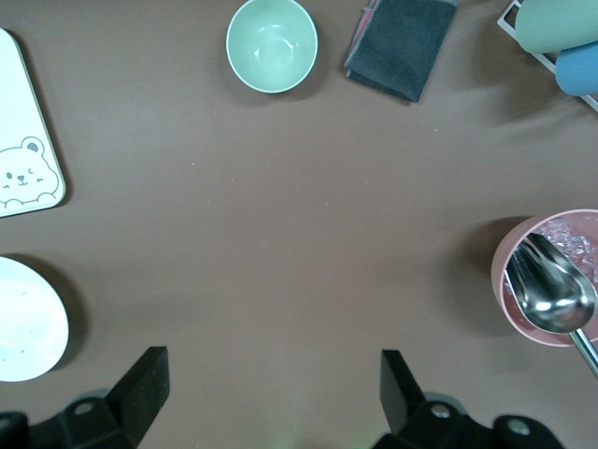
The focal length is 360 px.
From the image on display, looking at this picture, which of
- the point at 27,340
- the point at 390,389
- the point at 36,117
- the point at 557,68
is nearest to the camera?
the point at 390,389

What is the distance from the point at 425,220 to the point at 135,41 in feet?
1.684

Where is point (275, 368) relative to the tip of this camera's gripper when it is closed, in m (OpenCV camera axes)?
(-0.035, 0.189, 0.469)

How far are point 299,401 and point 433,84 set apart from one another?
0.570m

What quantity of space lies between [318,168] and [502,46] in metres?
0.315

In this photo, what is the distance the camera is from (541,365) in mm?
619

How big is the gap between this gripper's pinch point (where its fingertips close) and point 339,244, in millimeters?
426

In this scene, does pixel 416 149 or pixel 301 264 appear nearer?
pixel 416 149

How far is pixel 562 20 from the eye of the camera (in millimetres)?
407

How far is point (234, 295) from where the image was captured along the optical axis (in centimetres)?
60.6

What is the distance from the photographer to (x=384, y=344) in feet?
2.027

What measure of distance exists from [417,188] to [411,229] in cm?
6.6

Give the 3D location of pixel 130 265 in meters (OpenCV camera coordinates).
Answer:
(-0.285, 0.065, 0.600)

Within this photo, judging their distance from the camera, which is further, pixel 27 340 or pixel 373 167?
pixel 27 340

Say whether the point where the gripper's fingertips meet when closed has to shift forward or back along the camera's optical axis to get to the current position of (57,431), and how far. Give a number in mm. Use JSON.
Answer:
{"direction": "back", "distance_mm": 66}

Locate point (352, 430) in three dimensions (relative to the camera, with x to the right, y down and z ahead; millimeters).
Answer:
(94, 373, 655)

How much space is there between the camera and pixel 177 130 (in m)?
0.551

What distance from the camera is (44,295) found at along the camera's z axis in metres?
0.599

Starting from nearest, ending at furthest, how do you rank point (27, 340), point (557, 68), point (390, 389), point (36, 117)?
point (390, 389), point (557, 68), point (36, 117), point (27, 340)

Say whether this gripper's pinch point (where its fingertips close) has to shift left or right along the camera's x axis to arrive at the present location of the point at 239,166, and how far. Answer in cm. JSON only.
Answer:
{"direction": "left", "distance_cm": 8.5}

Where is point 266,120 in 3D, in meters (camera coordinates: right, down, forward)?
(-0.052, -0.159, 0.544)

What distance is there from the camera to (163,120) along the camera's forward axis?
1.798 feet

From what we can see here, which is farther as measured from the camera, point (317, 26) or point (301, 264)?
point (301, 264)

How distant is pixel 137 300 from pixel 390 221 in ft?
1.450

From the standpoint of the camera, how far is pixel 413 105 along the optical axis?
534 millimetres

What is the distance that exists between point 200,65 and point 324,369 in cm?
53.1

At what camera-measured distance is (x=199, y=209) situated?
1.891 ft
